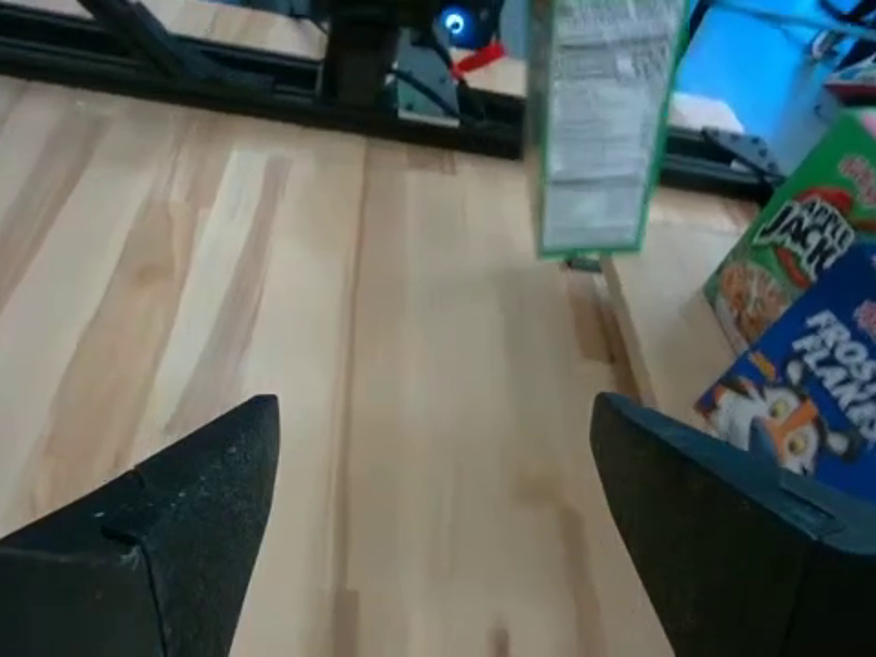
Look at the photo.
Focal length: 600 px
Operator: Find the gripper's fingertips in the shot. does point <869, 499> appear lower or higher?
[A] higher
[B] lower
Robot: [B]
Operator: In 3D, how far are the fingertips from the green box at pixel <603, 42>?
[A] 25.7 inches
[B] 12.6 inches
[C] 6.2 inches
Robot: [C]
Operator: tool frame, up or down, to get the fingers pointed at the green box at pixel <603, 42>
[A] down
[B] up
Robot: [B]
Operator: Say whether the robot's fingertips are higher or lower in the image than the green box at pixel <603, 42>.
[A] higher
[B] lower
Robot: [B]
